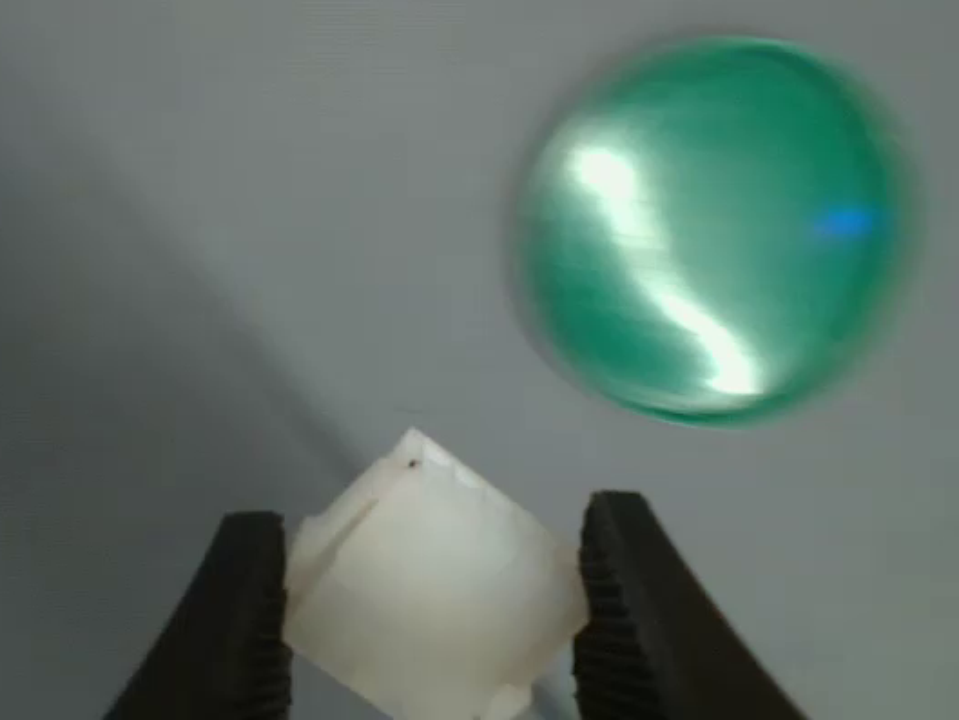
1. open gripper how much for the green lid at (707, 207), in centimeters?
9.0 centimeters.
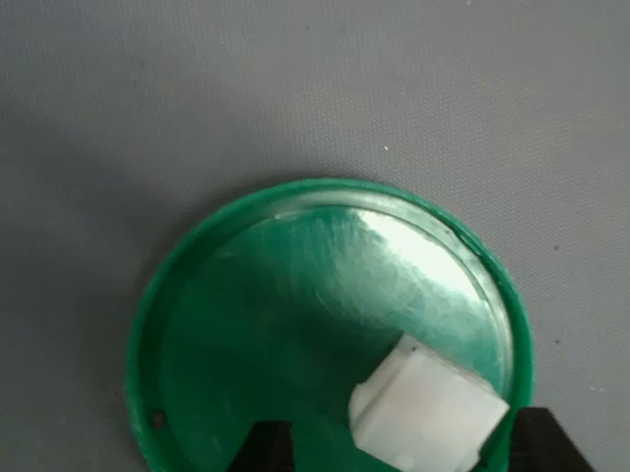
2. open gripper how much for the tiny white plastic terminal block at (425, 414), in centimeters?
2.8 centimeters.
